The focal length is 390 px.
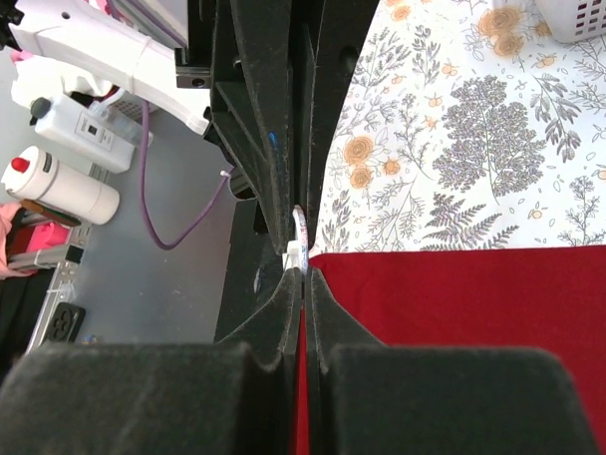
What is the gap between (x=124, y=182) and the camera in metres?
0.770

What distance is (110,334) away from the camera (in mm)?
615

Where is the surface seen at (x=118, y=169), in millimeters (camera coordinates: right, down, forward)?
(-366, -115, 776)

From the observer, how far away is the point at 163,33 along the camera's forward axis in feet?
2.200

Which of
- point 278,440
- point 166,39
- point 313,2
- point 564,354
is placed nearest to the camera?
point 278,440

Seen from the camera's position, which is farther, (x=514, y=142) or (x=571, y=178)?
(x=514, y=142)

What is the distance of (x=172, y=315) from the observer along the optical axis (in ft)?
1.825

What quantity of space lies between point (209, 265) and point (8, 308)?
60.1cm

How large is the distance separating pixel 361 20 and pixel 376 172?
13.26 inches

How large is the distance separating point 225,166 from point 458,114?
1.151ft

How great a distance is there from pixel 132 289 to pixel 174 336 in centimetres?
14.1

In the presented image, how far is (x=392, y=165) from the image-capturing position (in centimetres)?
45.7

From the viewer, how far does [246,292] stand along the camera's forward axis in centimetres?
50.0

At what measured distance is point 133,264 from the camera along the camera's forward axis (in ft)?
2.137

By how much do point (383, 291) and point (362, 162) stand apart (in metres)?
0.167

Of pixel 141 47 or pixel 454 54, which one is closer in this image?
pixel 141 47

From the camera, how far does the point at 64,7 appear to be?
1.200ft

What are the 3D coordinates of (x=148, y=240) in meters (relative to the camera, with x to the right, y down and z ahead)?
(-0.259, 0.022, 0.655)

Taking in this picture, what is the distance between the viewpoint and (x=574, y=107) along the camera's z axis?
372mm

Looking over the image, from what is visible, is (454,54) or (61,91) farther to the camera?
(61,91)

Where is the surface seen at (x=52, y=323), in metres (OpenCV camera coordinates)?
(-0.439, 0.169, 0.685)

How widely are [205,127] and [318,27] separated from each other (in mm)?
328

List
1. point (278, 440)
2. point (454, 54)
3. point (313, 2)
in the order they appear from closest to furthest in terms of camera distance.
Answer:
point (278, 440)
point (313, 2)
point (454, 54)
